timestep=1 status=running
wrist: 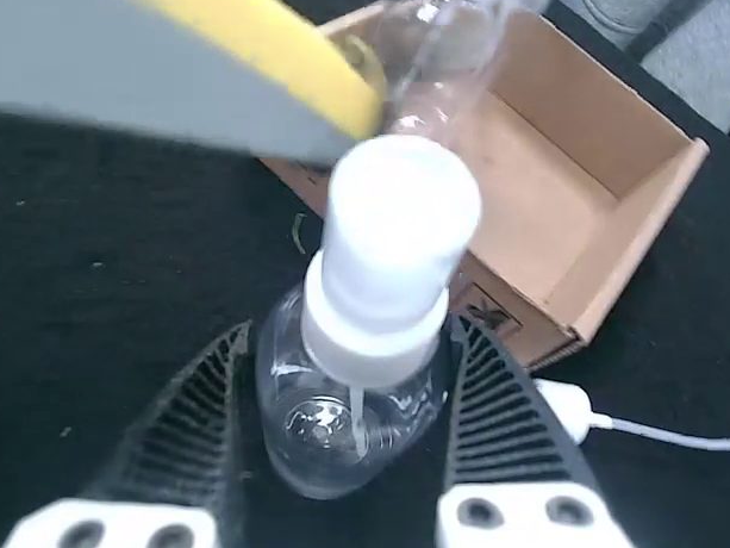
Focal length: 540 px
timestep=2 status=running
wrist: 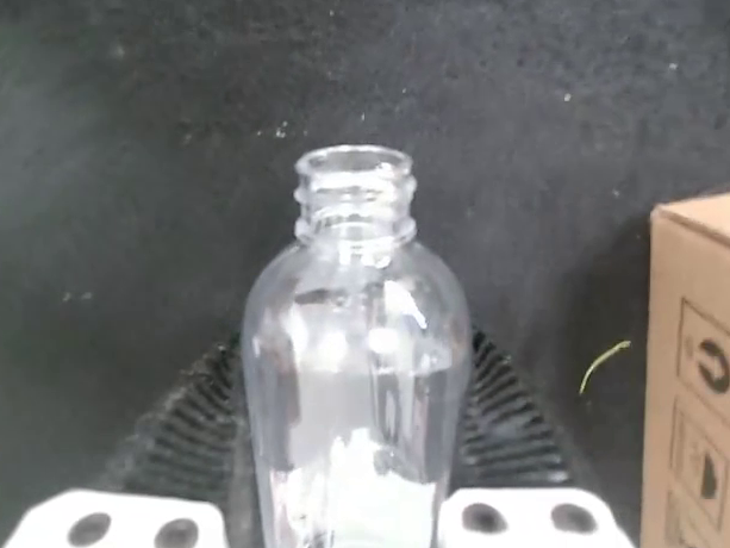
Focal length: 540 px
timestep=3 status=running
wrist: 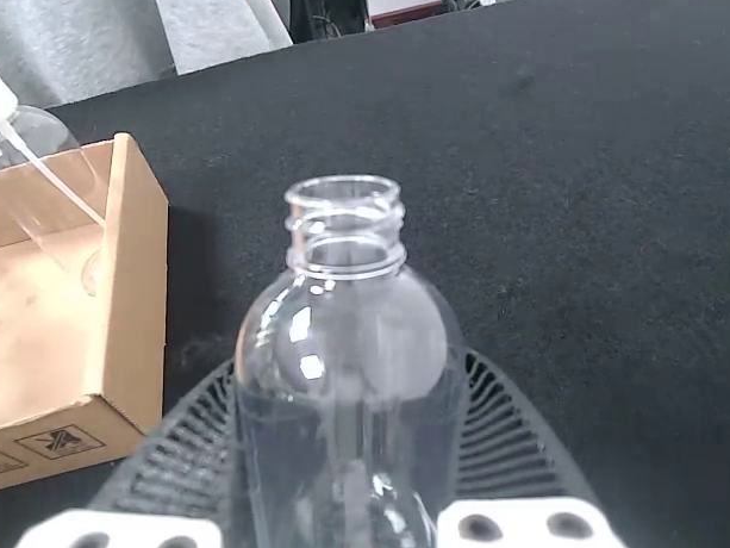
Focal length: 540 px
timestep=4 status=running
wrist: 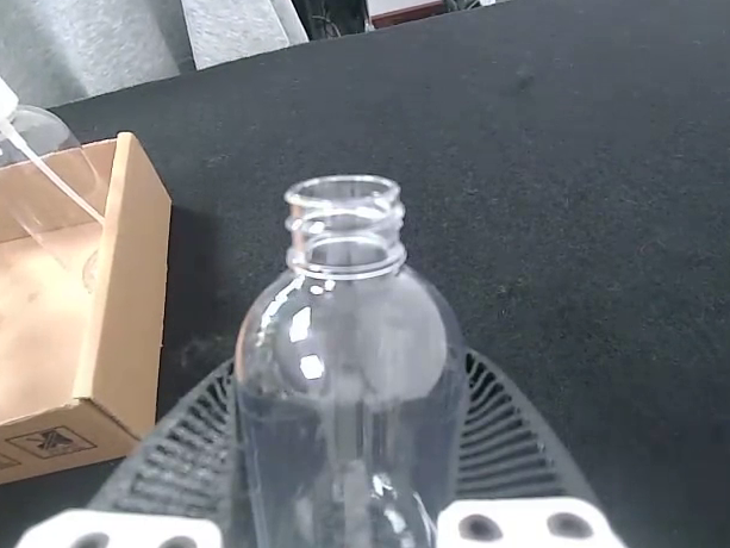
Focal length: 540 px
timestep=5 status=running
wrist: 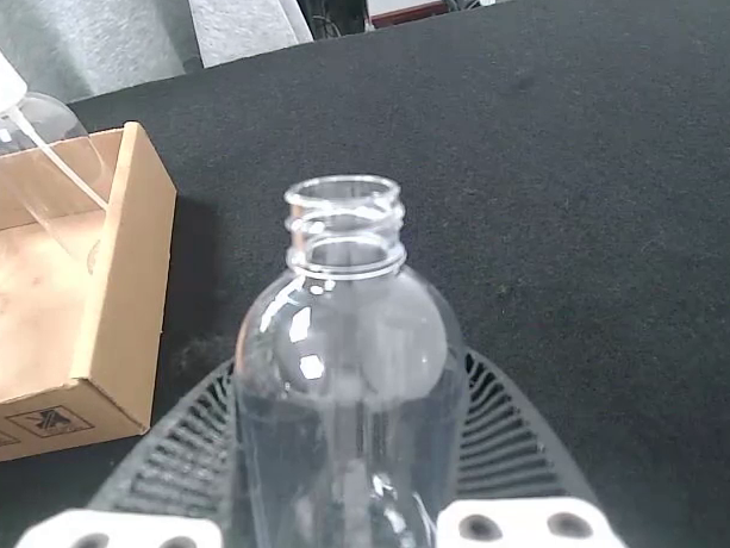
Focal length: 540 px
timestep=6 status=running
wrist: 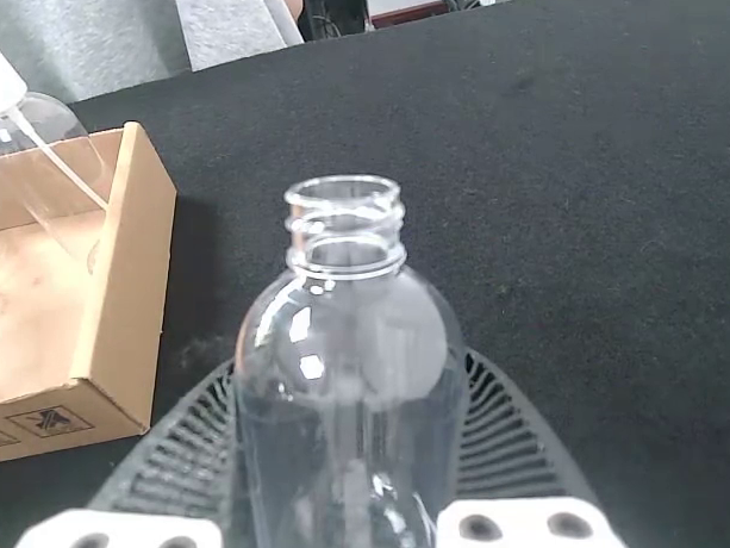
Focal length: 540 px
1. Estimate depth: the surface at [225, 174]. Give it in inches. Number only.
12.1
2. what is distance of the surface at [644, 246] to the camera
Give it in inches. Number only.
9.2
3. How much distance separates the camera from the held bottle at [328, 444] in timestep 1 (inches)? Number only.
4.5
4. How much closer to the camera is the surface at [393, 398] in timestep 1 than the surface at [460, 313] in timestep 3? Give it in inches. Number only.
4.7
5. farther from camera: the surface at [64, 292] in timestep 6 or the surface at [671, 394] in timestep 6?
surface at [64, 292] in timestep 6
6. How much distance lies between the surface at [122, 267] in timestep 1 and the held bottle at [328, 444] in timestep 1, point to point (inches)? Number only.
4.7
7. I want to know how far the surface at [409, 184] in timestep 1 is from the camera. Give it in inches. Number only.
3.1
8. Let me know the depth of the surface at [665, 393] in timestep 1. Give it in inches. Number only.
9.5
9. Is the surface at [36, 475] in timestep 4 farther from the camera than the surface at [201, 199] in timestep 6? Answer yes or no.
No.
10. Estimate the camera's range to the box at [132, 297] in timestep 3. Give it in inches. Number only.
8.9
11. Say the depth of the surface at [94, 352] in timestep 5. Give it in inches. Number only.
7.5
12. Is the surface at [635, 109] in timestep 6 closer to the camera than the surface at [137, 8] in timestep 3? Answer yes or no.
Yes.
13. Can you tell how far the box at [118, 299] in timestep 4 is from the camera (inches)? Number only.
8.5
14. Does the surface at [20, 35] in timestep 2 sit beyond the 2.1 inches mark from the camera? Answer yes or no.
Yes.
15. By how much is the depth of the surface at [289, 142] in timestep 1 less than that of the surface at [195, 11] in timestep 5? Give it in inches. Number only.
13.2
